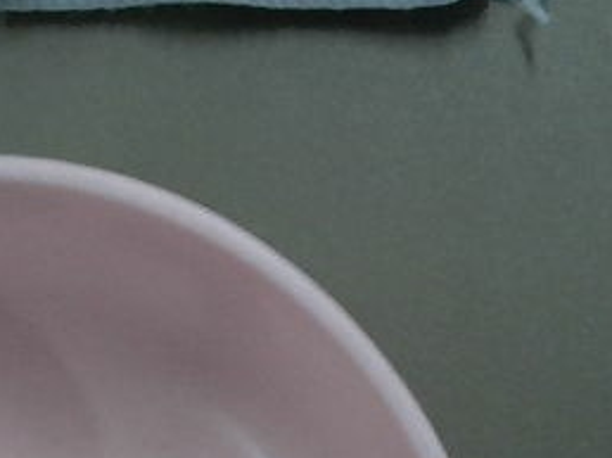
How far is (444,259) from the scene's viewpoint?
19.0 centimetres

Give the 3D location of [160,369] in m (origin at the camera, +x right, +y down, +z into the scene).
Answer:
(-0.025, 0.024, 0.191)

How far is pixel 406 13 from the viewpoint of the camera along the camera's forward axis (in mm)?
192

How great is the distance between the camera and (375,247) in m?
0.192

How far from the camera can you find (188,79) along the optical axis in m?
0.197

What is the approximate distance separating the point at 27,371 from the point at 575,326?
94 millimetres

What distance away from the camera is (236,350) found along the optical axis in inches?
7.19

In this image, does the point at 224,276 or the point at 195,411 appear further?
the point at 195,411

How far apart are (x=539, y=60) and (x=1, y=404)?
111 mm

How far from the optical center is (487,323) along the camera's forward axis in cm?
18.9

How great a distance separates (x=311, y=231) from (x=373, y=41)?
0.035 meters

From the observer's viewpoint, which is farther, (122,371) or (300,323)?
(122,371)

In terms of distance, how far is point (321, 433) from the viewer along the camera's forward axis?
0.181 meters

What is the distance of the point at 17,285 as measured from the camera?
7.12 inches

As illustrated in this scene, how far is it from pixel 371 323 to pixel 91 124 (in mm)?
62

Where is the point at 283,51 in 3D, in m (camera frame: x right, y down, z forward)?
(-0.004, -0.032, 0.195)

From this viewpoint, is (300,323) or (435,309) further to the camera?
(435,309)

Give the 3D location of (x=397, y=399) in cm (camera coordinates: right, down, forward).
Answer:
(1.4, 2.5, 16.4)

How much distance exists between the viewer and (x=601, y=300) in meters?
0.187

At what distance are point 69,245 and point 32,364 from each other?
0.101 feet

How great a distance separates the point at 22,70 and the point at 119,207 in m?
0.052
